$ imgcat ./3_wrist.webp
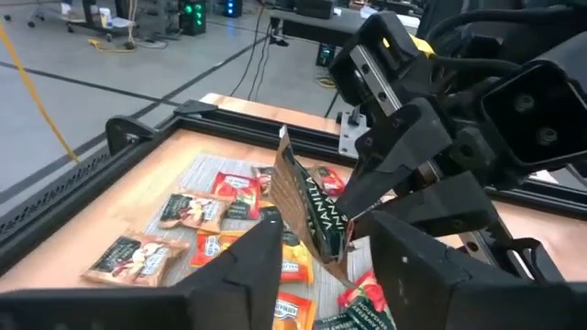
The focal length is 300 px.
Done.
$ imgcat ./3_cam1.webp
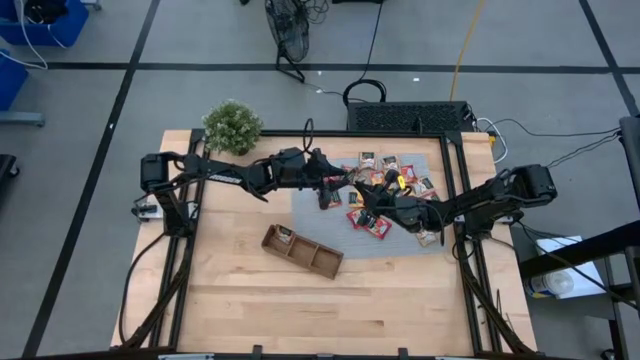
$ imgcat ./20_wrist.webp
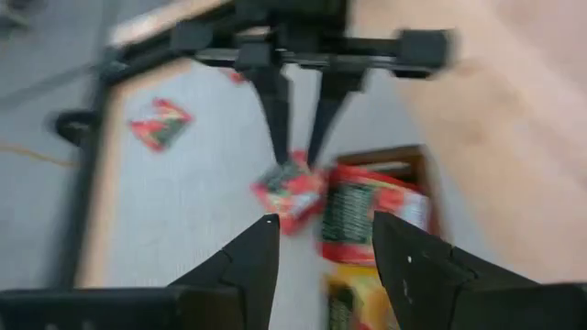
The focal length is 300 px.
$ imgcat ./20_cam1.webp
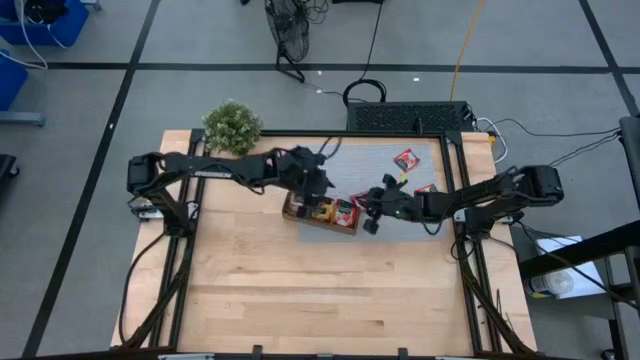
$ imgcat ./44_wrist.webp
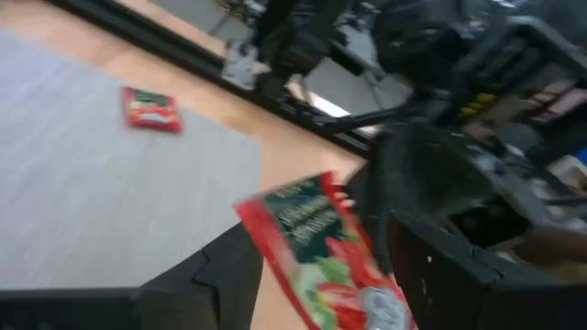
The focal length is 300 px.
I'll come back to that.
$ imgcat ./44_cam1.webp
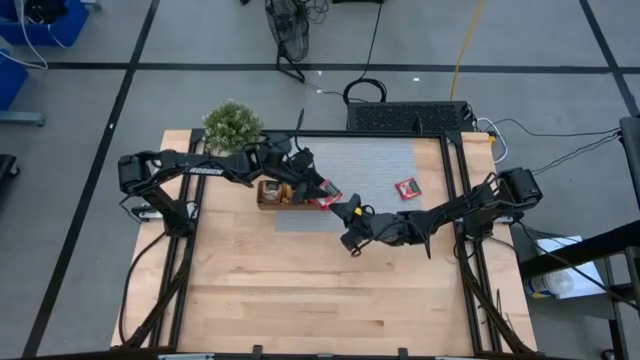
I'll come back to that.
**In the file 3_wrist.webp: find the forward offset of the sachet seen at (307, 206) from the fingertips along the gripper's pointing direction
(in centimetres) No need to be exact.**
~3 centimetres

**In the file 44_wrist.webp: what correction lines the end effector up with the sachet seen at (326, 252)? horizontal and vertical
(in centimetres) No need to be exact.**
0 centimetres right, then 1 centimetre down

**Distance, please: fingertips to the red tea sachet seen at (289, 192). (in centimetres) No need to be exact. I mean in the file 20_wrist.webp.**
~19 centimetres

